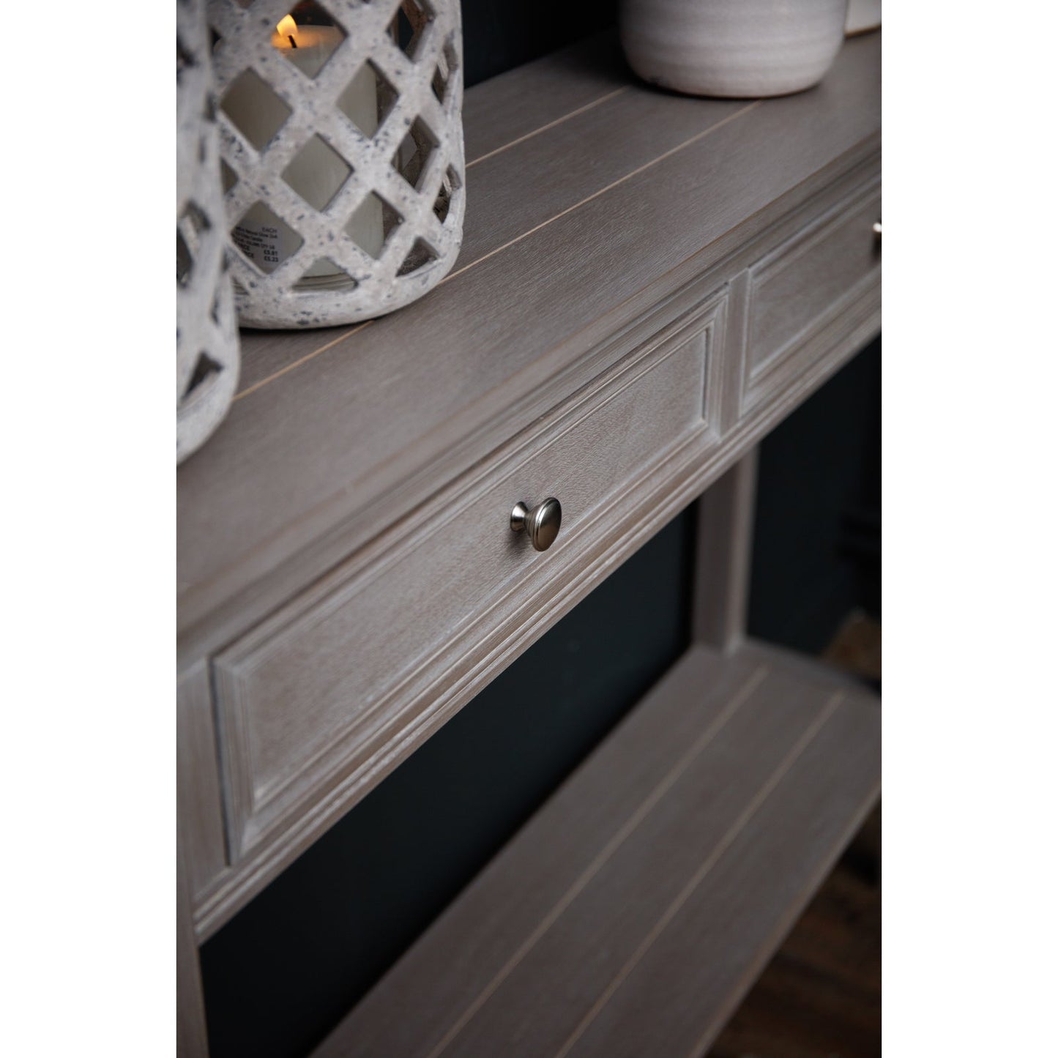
The true width of the lit candle is 7 centimeters.
Along its longest axis, the lit candle measures 14 centimeters.
